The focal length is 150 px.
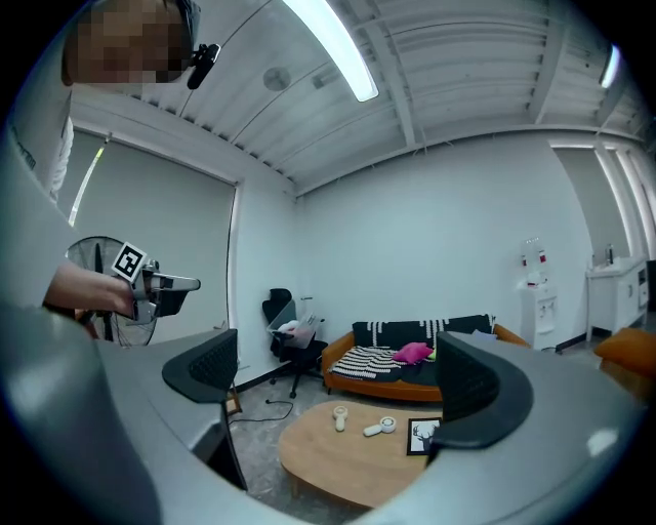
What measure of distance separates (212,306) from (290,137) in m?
2.205

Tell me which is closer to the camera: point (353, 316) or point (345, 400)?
point (345, 400)

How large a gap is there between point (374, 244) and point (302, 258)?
116.5 cm

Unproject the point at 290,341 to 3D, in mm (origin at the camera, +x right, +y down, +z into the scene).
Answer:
(-411, 864, 1485)

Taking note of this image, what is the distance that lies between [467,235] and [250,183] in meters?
2.753

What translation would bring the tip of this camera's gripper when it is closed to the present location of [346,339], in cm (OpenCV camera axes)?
(19.8, 85.4, 152.0)

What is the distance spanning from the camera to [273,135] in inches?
61.58

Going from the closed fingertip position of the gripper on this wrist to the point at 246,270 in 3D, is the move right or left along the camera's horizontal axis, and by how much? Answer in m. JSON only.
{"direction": "left", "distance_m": 0.965}

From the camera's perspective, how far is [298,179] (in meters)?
2.478

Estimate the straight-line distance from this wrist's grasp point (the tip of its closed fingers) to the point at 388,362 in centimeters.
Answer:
148.8

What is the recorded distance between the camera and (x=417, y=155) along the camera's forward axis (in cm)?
171.9

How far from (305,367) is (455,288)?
1.961 m

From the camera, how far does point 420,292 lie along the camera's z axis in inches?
61.36

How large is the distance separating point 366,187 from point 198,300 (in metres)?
2.511

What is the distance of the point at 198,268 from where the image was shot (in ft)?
4.473

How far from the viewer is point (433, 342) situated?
129.5 centimetres

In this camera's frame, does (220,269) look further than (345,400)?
Yes

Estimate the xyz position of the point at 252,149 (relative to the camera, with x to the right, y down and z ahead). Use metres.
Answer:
(-1.040, -1.485, 1.704)

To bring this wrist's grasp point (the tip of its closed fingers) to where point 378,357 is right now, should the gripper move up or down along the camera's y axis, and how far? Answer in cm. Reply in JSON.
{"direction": "down", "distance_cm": 90.1}

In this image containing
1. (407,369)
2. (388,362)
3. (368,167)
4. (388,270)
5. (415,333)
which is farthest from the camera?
(368,167)

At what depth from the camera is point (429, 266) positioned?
154.3 centimetres

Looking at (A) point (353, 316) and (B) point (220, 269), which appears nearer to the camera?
(B) point (220, 269)

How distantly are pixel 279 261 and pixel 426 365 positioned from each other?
2.055m

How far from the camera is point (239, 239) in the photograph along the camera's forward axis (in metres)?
1.658

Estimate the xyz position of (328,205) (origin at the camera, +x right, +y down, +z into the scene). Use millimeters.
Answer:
(-23, -850, 2369)

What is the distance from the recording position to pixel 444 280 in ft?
4.736

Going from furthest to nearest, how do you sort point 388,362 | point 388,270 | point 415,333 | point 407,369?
point 388,270, point 415,333, point 388,362, point 407,369
